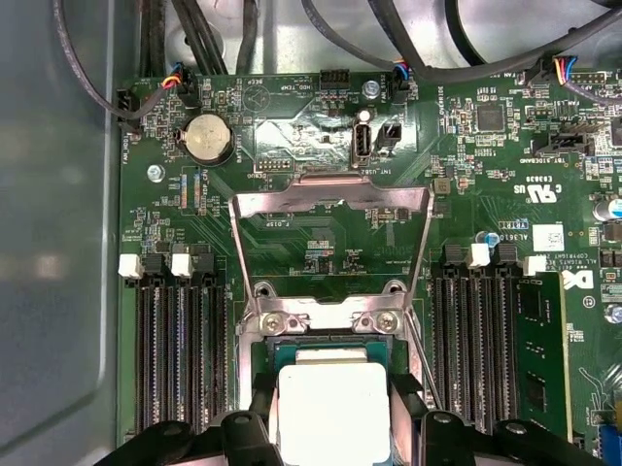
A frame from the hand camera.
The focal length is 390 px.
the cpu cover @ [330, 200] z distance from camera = 16.3 cm
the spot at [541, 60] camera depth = 15.7 cm
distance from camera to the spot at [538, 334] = 14.1 cm
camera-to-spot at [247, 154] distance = 16.7 cm
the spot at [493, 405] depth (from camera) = 15.6 cm
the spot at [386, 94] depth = 16.8 cm
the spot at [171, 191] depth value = 16.7 cm
